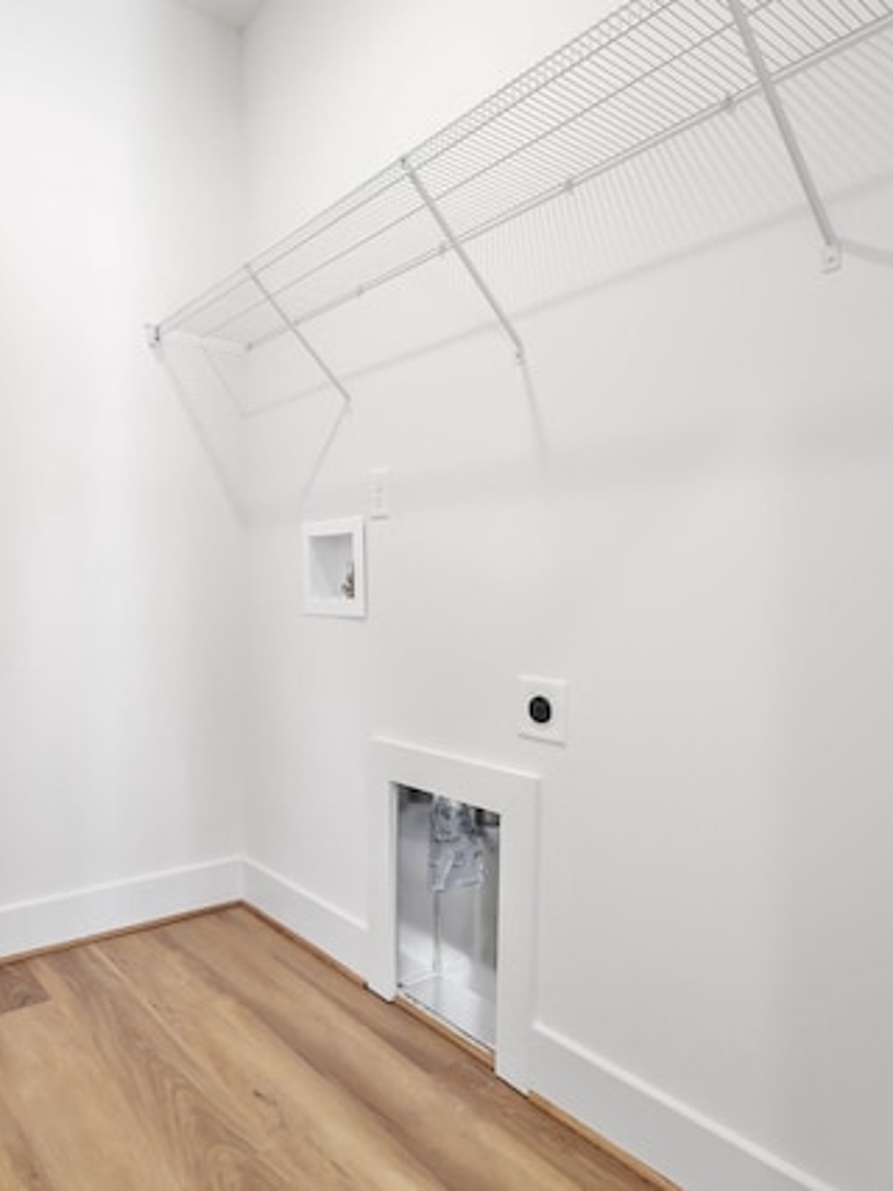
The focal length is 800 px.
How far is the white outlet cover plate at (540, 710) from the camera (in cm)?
155.8
